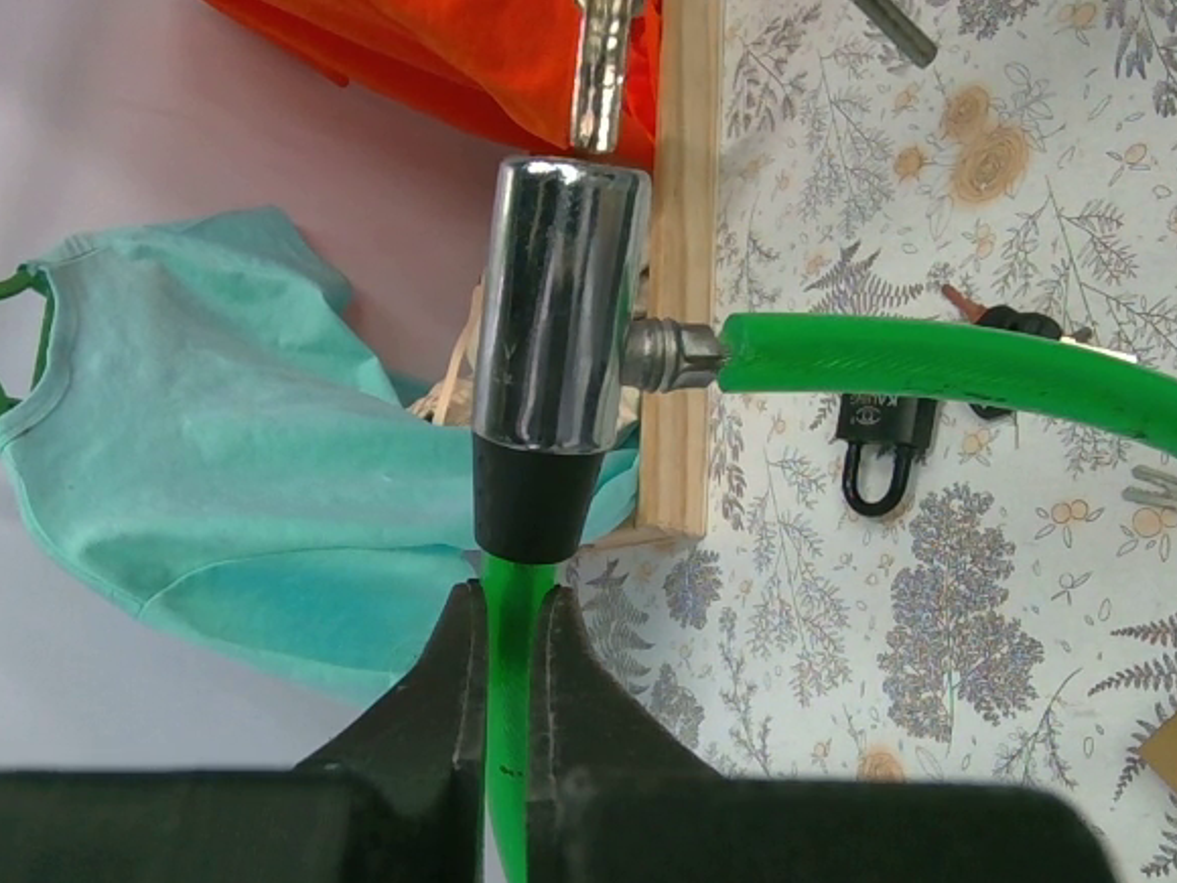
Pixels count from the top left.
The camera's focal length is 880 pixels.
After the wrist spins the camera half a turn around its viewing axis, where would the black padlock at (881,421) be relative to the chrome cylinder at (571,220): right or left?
left
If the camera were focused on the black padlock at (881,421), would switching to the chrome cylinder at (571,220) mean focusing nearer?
yes
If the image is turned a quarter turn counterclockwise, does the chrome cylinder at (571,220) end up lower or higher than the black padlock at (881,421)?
lower
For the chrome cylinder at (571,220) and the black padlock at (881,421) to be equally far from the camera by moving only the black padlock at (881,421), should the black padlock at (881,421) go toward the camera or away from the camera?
toward the camera
